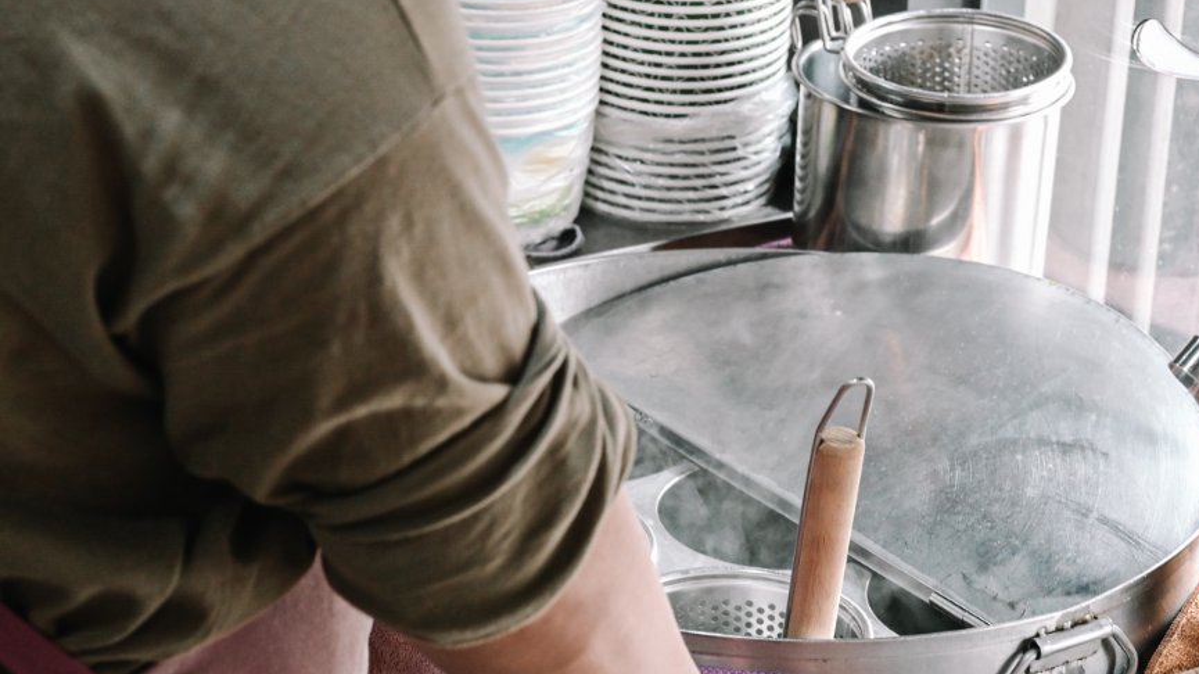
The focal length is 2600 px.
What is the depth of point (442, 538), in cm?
124.7
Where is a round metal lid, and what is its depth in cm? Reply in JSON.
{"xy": [951, 422], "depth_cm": 198.7}
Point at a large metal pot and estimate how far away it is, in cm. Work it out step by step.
Position in the image: (964, 645)
Edges: (545, 268), (1170, 620)
Apparent size = √((1170 - 545)² + (620 - 268)²) = 717 px
Real size ≈ 49.4 cm
Distance = focal length · real size / apparent size = 2600 · 49.4 / 717 = 179.1 cm
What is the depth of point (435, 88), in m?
1.18
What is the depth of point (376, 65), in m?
1.17
